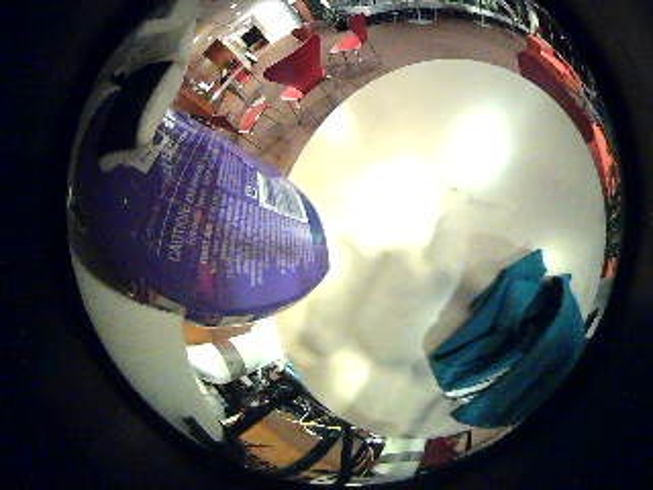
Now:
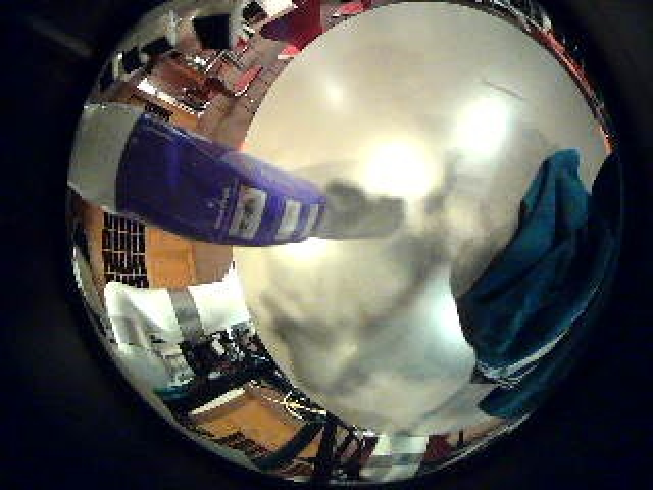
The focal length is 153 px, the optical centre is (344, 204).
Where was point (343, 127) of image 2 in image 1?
[358, 246]
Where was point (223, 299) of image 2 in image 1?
[258, 346]
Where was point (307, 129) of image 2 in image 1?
[329, 240]
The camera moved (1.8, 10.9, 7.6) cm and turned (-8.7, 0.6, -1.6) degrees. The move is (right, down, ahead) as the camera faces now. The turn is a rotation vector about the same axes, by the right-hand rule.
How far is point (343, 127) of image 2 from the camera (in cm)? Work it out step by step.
Same point in image 1: (358, 246)
Lens distortion: small
Corrected for the turn = (358, 246) rotated by (8.7, -0.6, 1.6) degrees = (355, 222)
Parallax in y = 222 − 127 = 95 px
Pixels from centre = 222 − 204 = 18 px
Depth = (focal length × move down − pixels from centre × move ahead) ÷ parallax = (153 × 10.9 − 18 × 7.6) ÷ 95 = (1667.7 − 136.8) ÷ 95 = 1530.9 ÷ 95 = 16.1 cm
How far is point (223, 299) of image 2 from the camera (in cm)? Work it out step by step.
Same point in image 1: (258, 346)
Lens distortion: too large to triangulate
Depth ≈ 21.3 cm
